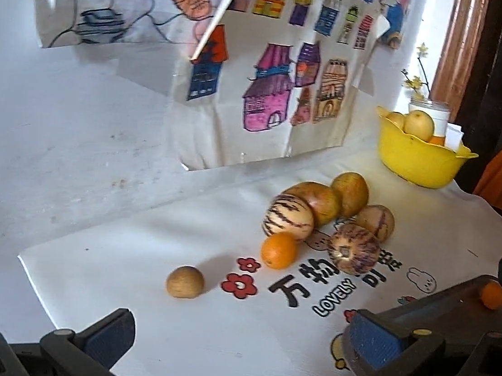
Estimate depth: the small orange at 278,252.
30.7 centimeters

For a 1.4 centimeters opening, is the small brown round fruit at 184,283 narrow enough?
Nope

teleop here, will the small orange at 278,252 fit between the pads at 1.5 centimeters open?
Nope

